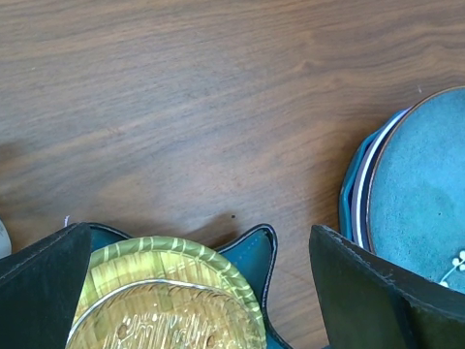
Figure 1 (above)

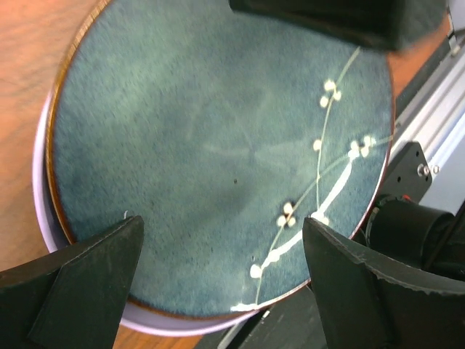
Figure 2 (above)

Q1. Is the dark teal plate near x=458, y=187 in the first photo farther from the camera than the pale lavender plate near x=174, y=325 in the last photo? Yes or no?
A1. Yes.

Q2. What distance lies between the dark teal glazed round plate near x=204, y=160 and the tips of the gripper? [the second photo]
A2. Approx. 1.4 inches.

